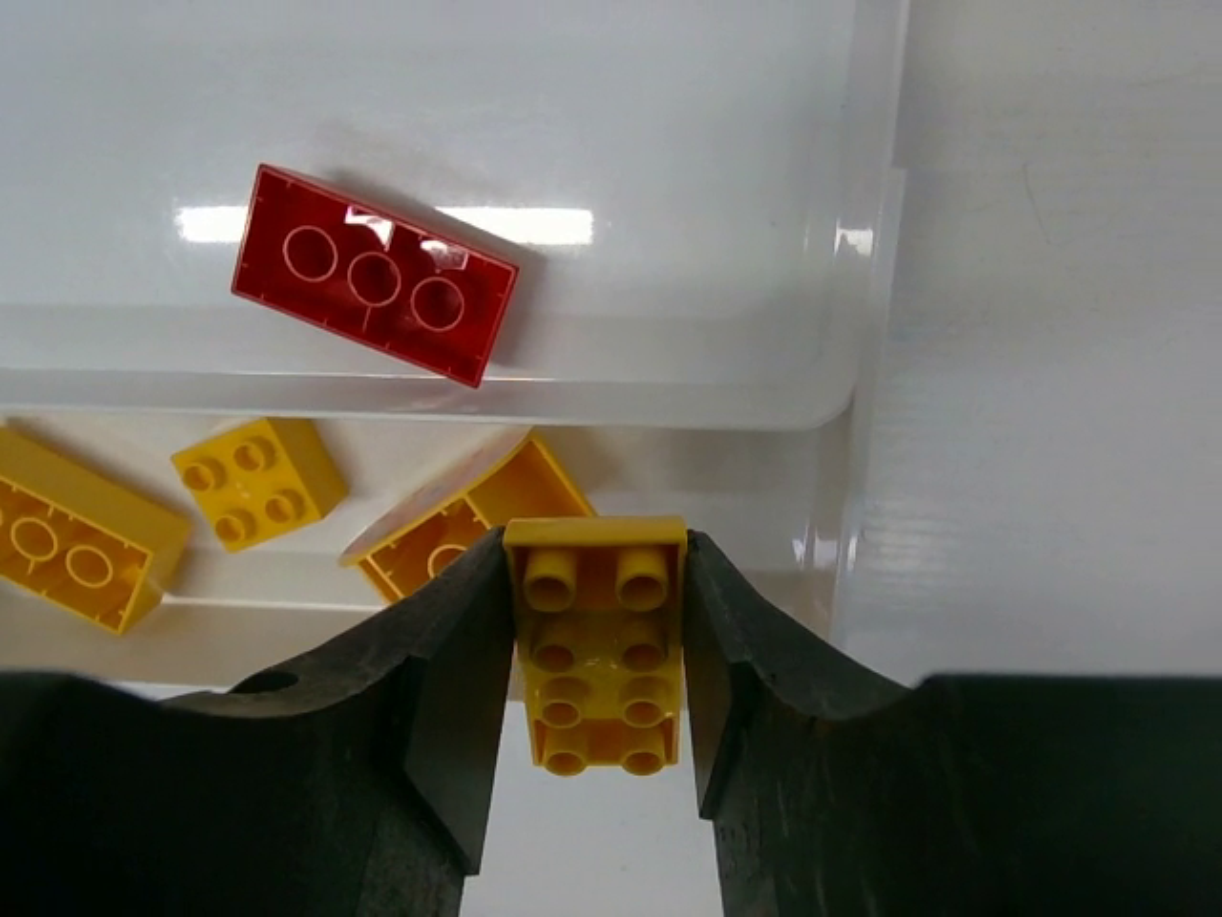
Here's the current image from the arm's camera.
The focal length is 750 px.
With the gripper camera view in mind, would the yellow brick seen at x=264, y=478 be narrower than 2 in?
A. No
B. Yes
B
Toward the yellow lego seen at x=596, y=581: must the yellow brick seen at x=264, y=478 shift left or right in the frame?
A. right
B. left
A
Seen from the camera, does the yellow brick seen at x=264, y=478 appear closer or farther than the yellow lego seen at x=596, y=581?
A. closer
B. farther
B
